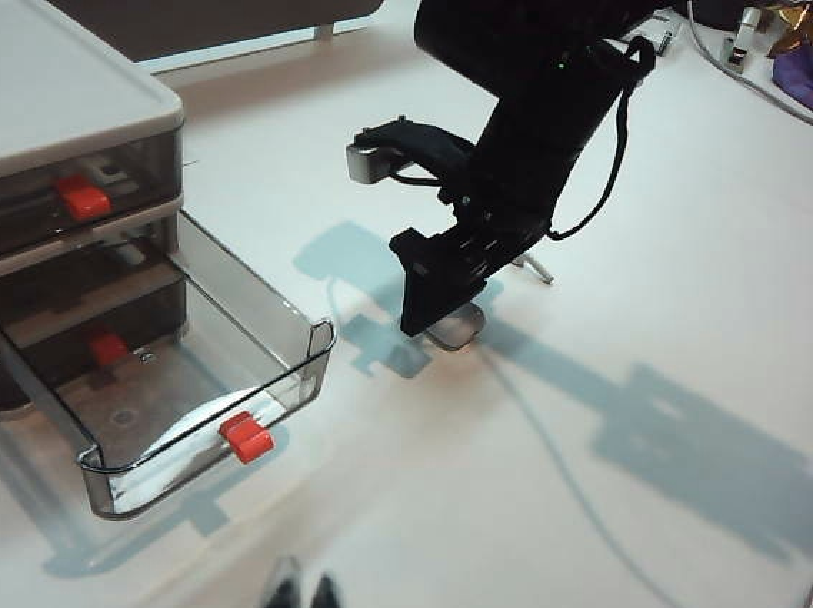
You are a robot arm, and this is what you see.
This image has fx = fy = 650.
Determine the left-right offset of the drawer near [163, 367] from the fingertips. In cm, please. -> left by 12.1
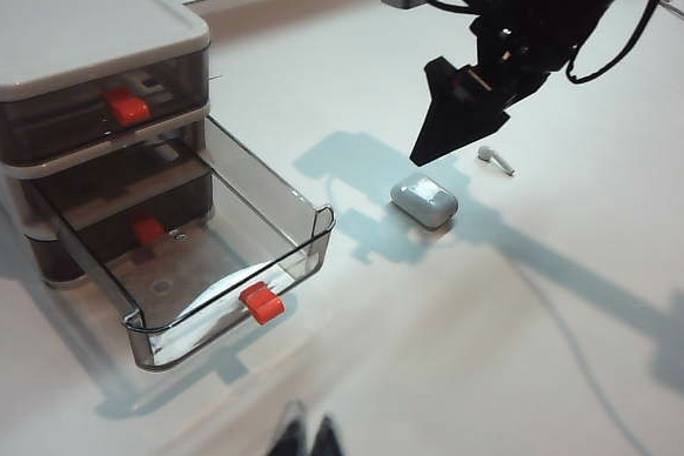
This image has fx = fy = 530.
Determine the left-right offset of the lid near [67, 18] from the fingertips. In cm, please. -> left by 16.0
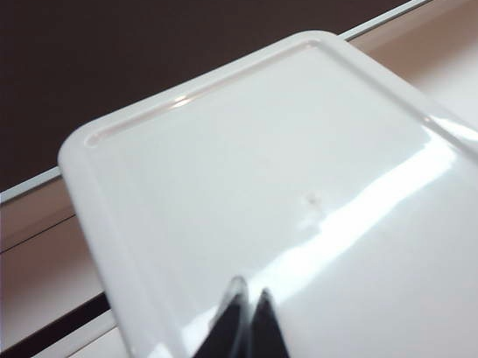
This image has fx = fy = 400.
Determine the left-right offset of the lid near [296, 170] from the fingertips. In cm, please. -> right by 1.2
